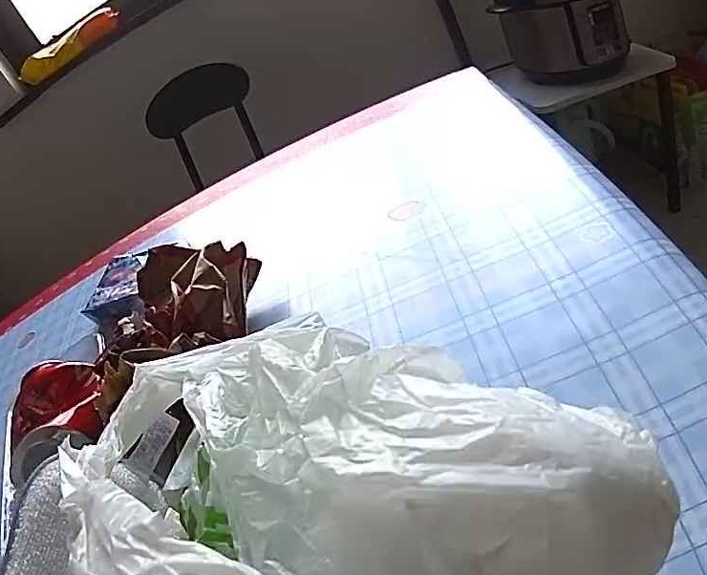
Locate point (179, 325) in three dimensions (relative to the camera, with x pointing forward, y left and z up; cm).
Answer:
(36.3, 11.0, -2.1)

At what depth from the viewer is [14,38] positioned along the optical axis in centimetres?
119.3

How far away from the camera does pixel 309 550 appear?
7.8 cm

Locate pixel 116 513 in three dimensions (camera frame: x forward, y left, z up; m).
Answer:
(0.085, 0.039, -0.035)

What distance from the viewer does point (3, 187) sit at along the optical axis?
4.139 ft

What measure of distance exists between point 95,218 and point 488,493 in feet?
4.872

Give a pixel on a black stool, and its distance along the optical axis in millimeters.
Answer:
(202, 107), 1165 millimeters

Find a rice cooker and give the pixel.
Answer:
(560, 16)

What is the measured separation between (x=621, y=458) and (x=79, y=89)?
1.418m

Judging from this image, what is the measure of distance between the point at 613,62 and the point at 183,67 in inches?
37.11

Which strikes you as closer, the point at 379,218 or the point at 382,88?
the point at 379,218

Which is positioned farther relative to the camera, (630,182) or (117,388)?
(630,182)

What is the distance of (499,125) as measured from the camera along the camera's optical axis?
18.47 inches

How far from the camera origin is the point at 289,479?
8.7 centimetres

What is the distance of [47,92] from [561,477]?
1.433 meters

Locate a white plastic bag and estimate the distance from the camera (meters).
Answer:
(379,502), 0.077 meters

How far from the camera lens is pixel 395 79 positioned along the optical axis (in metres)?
1.442

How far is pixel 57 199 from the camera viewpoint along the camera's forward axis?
52.16 inches

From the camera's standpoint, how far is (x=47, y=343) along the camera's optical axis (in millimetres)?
555

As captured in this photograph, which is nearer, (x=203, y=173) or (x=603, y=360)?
(x=603, y=360)
